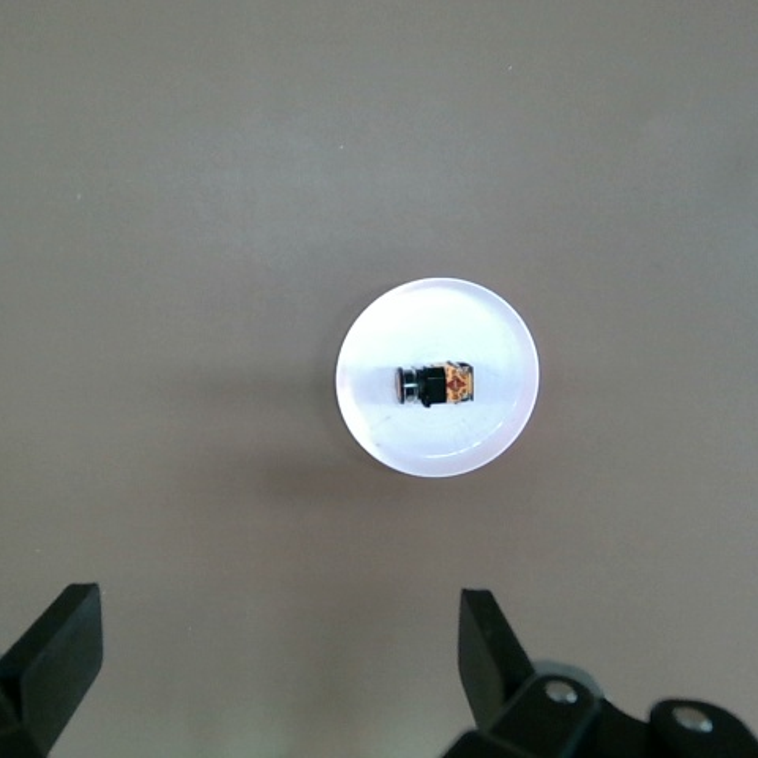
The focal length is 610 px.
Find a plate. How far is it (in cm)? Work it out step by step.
Position in the image: (428, 322)
Edge pixels: (335, 377), (537, 377)
Apparent size = 537 − 335 = 202 px
True size ≈ 18.6 cm
Depth = focal length × true size / apparent size = 610 × 18.6 / 202 = 56.2 cm
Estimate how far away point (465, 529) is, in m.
0.601
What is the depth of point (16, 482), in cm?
59.9
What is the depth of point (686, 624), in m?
0.614
